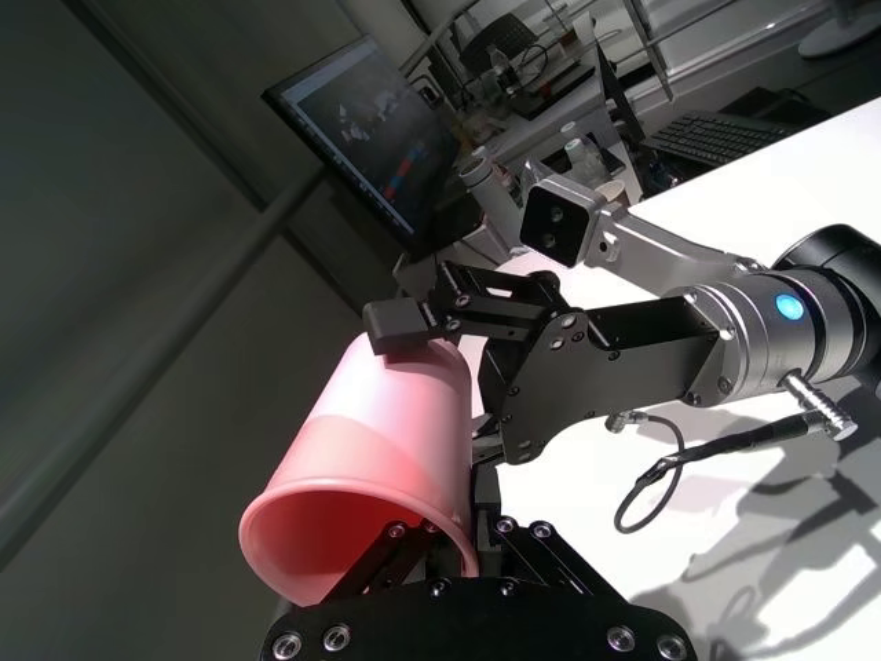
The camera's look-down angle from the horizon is 24 deg.
